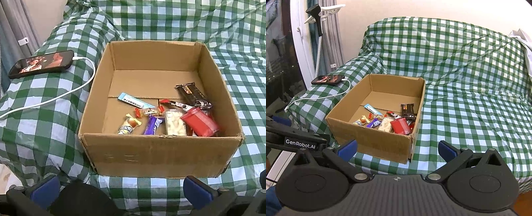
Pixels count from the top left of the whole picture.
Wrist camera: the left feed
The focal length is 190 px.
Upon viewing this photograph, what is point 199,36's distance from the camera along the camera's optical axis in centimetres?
74.8

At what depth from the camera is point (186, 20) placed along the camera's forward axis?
72.8 cm

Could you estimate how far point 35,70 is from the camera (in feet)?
1.274

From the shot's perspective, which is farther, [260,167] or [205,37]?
[205,37]

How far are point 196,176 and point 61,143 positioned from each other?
0.277 meters

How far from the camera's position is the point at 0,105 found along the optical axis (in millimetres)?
324

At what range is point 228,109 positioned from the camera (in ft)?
1.146

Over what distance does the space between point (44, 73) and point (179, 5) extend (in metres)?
0.609

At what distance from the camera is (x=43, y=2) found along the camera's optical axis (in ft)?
2.770

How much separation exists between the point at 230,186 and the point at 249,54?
2.058 feet

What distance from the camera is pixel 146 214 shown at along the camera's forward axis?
0.395 meters

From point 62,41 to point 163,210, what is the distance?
0.533 m

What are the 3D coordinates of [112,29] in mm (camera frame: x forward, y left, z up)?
(708, 78, 314)

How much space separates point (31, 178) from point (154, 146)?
266 millimetres

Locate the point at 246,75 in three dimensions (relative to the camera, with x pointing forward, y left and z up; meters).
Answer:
(0.606, -0.420, 0.131)

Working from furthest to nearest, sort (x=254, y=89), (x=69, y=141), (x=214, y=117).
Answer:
1. (x=254, y=89)
2. (x=214, y=117)
3. (x=69, y=141)

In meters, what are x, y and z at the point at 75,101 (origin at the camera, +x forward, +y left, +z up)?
(0.386, 0.121, 0.014)

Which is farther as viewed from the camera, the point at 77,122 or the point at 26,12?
the point at 26,12

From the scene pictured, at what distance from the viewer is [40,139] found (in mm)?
288

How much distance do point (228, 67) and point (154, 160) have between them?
1.657ft

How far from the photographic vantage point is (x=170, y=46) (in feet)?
1.754

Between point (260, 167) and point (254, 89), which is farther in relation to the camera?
point (254, 89)

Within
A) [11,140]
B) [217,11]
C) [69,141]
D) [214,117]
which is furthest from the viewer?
[217,11]
